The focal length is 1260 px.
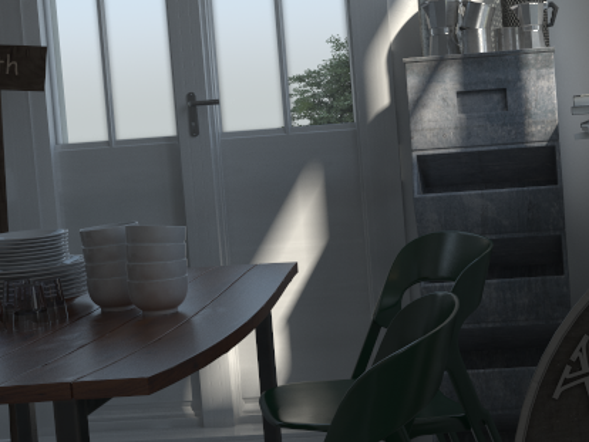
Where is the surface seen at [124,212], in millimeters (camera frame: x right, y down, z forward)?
(-680, -37, 5186)

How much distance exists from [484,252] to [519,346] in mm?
1184

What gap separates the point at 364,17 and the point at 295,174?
2.23ft

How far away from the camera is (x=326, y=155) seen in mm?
5004

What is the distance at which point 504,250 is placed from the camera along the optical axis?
4321 millimetres

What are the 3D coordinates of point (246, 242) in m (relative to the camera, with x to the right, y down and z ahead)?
(-0.19, 0.08, 5.10)

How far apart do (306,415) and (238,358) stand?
186 cm

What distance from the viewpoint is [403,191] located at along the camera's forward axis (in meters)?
4.92

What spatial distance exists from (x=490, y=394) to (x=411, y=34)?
4.77 feet

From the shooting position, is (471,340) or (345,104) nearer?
(471,340)

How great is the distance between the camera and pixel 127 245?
9.89ft

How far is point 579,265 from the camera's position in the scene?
4813mm

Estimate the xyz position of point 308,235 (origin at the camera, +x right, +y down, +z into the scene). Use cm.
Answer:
(6, 6, 505)

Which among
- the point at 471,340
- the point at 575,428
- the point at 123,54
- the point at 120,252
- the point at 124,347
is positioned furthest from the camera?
the point at 123,54

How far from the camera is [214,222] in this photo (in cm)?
506

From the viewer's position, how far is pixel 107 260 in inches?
122

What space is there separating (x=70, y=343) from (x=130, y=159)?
2.49 metres

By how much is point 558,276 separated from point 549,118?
527mm

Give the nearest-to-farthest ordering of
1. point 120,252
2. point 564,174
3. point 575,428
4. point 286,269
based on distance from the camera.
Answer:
1. point 575,428
2. point 120,252
3. point 286,269
4. point 564,174

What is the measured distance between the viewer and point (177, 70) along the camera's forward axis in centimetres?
502

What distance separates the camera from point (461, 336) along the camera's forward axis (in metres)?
4.35

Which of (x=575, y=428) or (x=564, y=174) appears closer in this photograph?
(x=575, y=428)

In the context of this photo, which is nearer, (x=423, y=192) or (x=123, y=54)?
(x=423, y=192)
